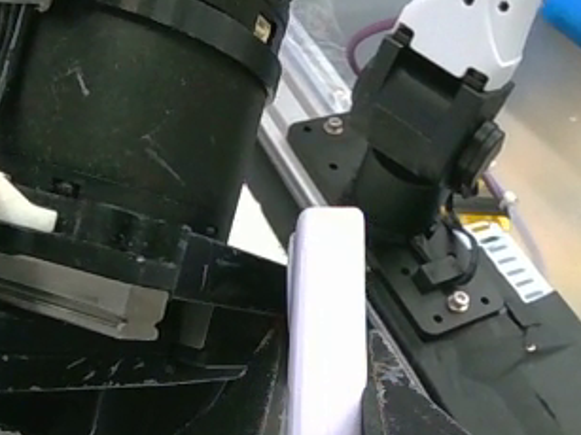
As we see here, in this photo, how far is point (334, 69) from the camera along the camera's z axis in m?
0.634

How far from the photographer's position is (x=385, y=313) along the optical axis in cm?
47.2

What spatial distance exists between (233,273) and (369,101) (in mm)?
318

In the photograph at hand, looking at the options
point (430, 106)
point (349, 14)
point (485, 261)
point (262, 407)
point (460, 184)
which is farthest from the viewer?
point (349, 14)

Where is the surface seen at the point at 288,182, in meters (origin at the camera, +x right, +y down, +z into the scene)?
(-0.001, -0.025, 0.535)

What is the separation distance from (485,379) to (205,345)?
0.352 m

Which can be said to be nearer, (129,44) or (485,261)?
(129,44)

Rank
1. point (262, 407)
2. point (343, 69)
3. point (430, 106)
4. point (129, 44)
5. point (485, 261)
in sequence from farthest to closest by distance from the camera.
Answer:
1. point (343, 69)
2. point (485, 261)
3. point (430, 106)
4. point (129, 44)
5. point (262, 407)

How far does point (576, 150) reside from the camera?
25.11 inches

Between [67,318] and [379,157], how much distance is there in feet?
1.270

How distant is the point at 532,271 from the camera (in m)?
0.524

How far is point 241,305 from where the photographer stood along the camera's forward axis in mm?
138

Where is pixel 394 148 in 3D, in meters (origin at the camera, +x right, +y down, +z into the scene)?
(0.062, -0.040, 0.438)

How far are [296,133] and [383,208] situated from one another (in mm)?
105

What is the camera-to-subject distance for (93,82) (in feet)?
0.399

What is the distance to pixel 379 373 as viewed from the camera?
115 mm

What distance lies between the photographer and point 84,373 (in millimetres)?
114

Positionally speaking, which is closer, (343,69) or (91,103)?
(91,103)

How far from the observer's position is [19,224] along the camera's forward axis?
99 mm

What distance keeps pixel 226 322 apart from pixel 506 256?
0.421 m

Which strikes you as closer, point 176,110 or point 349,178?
point 176,110

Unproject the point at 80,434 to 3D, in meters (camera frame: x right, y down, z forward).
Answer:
(-0.035, 0.037, 0.126)
